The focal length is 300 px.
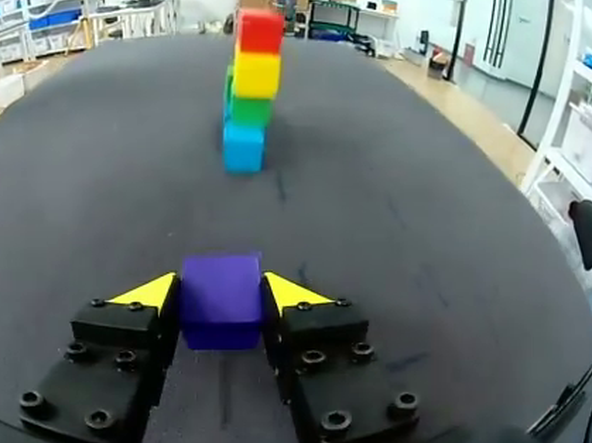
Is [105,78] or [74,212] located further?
[105,78]

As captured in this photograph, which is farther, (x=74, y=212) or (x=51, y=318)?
(x=74, y=212)

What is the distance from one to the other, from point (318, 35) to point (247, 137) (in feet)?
12.955

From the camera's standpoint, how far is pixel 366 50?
373.3cm

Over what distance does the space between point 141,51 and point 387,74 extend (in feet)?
1.678

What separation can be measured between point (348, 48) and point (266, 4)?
3289 millimetres

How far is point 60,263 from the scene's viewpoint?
0.467 feet

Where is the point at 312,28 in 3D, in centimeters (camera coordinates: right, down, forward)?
(33.4, -247.6, 333.1)

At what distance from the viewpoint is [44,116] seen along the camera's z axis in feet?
0.852

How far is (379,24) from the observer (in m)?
3.751

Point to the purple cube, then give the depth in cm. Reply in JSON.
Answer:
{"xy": [219, 298], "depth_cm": 10.0}

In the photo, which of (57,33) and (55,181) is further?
(57,33)

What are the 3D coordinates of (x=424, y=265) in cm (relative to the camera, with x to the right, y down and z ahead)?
(9.0, 3.3, 19.2)

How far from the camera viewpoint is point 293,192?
228 mm

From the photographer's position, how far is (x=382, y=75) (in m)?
0.514

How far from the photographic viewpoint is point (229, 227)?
0.192 m

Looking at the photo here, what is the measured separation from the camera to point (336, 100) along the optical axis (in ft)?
1.239

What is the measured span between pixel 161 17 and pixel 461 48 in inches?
156.94
